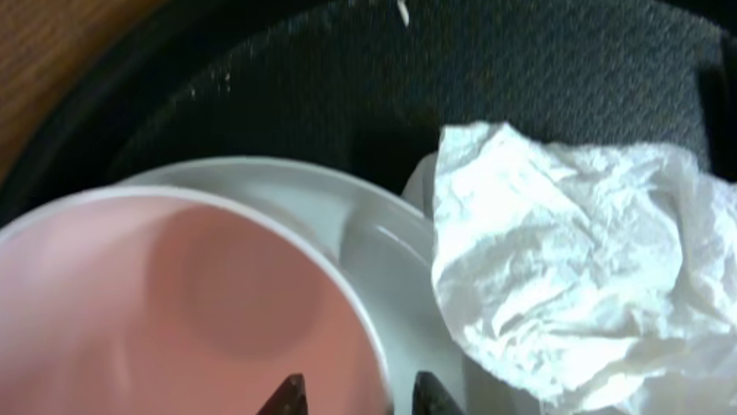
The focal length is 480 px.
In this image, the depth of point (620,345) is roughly 125 millimetres.
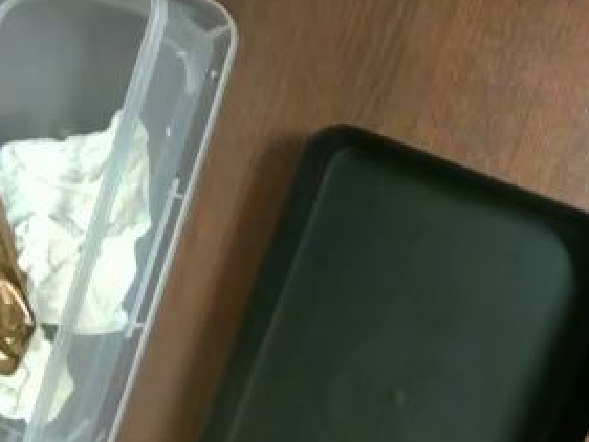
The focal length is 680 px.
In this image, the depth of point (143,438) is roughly 440 millimetres.
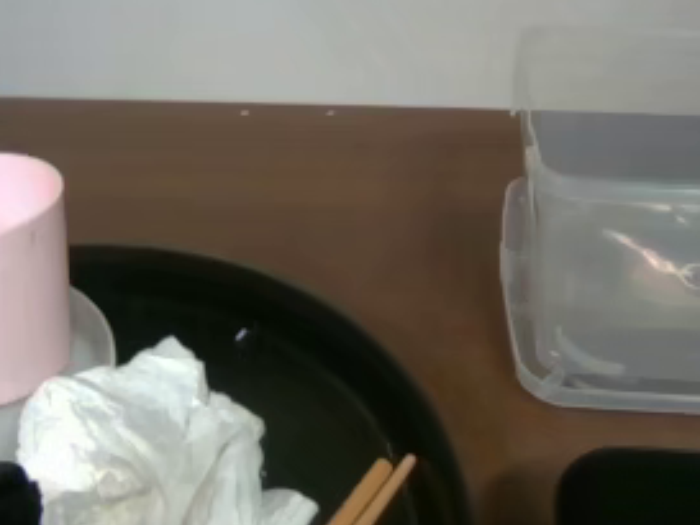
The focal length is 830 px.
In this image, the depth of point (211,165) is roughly 552 millimetres.
